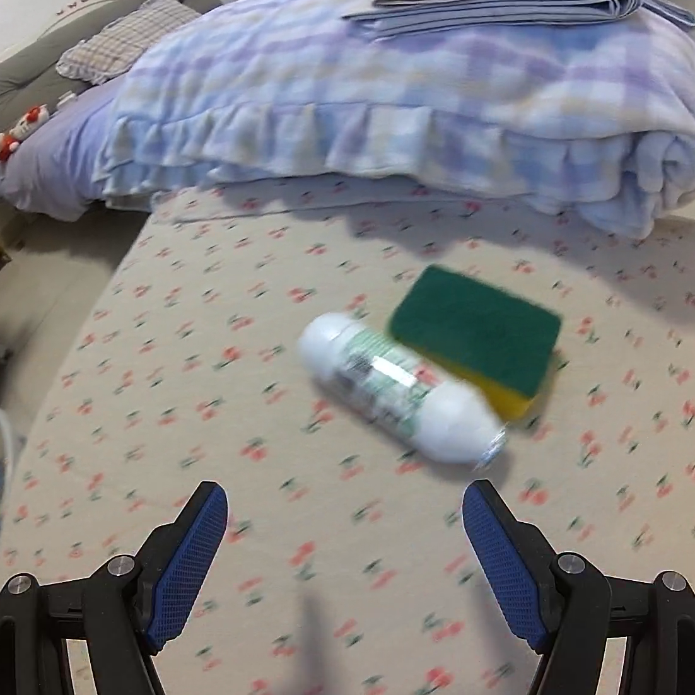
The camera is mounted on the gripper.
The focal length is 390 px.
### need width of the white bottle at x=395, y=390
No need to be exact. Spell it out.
Four centimetres

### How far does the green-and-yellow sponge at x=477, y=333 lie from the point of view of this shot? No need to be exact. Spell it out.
Nineteen centimetres

